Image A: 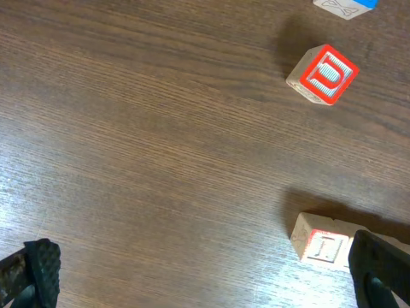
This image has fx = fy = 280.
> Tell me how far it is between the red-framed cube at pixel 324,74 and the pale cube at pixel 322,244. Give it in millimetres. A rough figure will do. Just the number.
126
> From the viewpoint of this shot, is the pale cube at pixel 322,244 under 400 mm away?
yes
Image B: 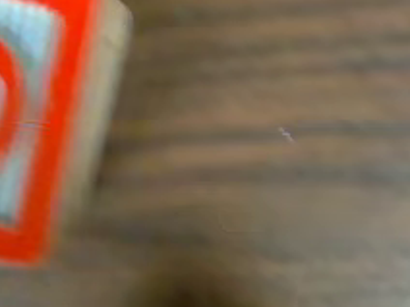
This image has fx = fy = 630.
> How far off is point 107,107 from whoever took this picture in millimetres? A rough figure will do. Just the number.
93
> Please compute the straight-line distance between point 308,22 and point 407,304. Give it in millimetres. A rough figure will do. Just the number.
46
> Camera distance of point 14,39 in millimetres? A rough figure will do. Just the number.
63
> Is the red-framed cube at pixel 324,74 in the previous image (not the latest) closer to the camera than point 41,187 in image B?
no
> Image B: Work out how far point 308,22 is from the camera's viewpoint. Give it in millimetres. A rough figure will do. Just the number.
93
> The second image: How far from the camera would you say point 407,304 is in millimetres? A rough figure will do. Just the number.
99
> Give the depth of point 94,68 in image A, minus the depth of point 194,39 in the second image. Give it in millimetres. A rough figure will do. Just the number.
122
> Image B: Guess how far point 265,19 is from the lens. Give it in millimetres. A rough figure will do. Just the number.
93
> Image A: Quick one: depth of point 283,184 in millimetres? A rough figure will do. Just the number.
237
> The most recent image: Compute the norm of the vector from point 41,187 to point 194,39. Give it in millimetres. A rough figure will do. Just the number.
37
